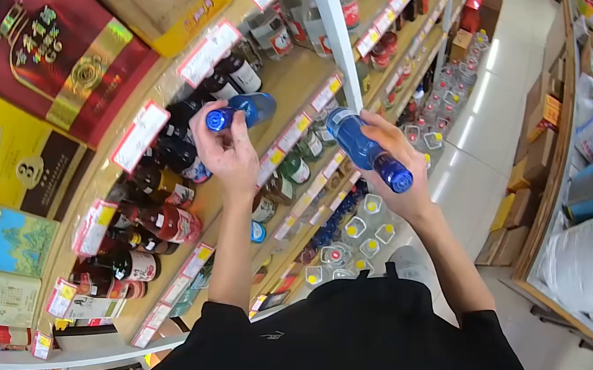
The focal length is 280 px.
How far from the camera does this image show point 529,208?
3.327 feet

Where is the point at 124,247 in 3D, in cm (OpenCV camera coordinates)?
(-35.6, 13.1, 47.7)

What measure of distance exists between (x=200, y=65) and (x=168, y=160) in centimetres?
28.3

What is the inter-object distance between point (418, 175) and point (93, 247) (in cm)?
46.6

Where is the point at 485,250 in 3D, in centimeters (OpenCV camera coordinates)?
(113.7, 39.6, 132.6)

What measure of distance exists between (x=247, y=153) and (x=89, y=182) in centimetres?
22.6

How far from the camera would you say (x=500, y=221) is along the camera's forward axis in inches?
50.52

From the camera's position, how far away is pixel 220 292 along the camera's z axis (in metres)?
0.446

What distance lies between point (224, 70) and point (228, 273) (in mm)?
407

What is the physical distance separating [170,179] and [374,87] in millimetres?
703

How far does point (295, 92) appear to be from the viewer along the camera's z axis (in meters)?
0.583

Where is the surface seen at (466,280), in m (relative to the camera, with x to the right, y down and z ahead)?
(0.279, 0.158, 0.368)

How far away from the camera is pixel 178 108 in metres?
0.510

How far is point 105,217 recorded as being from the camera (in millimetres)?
299

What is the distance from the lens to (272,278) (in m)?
1.105

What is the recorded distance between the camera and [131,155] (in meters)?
0.293

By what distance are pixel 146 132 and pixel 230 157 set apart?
127mm

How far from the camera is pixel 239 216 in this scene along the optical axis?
43.3 centimetres
